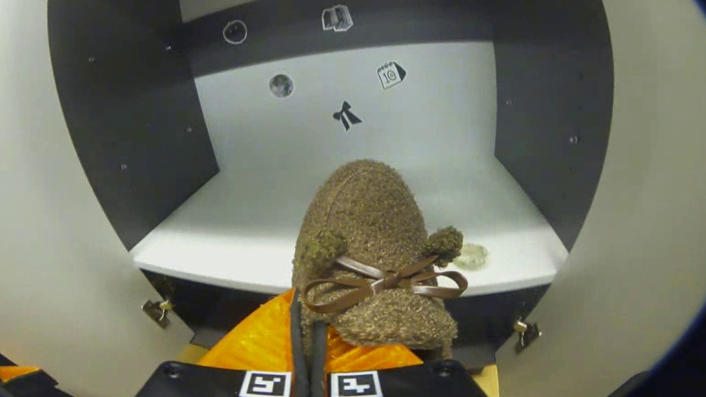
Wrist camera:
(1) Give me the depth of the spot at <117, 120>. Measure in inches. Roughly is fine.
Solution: 10 inches.
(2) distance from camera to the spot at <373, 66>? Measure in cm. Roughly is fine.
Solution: 39 centimeters.
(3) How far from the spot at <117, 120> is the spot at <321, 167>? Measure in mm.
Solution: 323 millimeters.
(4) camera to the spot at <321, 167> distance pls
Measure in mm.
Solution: 475 millimeters.
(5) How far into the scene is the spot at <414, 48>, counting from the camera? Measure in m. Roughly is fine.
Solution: 0.37 meters.
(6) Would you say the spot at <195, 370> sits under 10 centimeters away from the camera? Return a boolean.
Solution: True
